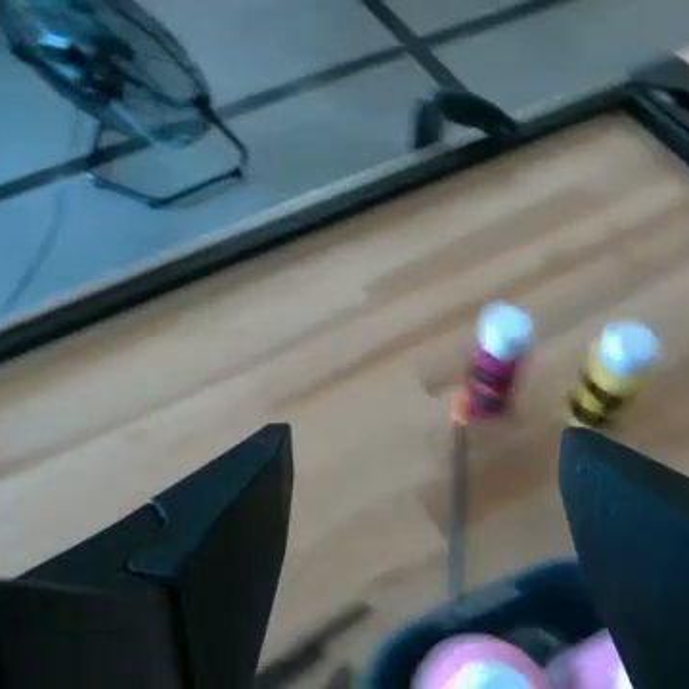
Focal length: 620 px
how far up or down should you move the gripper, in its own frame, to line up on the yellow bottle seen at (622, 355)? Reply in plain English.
It's 2.7 inches down.
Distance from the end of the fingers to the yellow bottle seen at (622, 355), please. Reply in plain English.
Distance is 11.1 inches.
